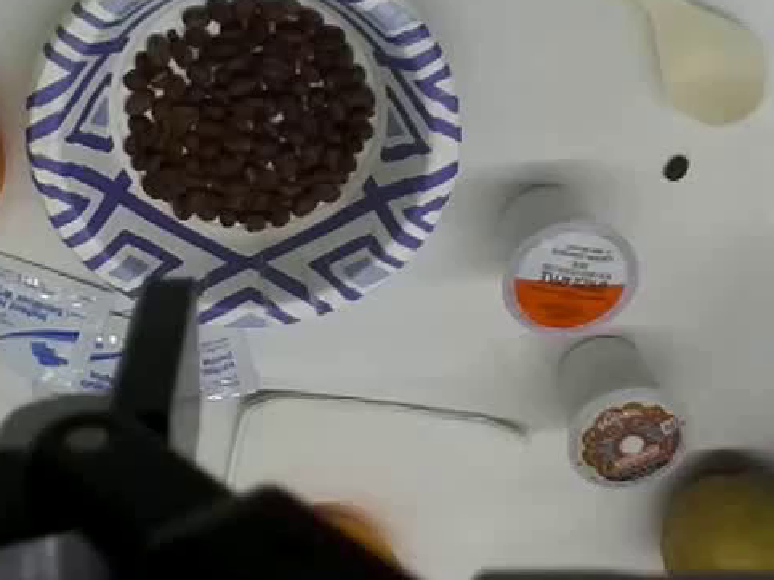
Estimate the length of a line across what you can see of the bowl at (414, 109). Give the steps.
Actual size ≈ 15.2 cm
Edge pixels: (49, 224), (437, 44)
Size in pixels = √((437 - 49)² + (224 - 44)²) = 428 px
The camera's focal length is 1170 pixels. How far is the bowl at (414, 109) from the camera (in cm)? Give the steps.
Distance = focal length × actual size / size in pixels = 1170 × 15.2 / 428 = 41.6 cm
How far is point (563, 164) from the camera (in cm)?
46.2
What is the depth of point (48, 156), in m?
0.411
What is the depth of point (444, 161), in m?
0.420
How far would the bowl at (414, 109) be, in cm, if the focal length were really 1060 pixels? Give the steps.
Distance = focal length × actual size / size in pixels = 1060 × 15.2 / 428 = 37.6 cm
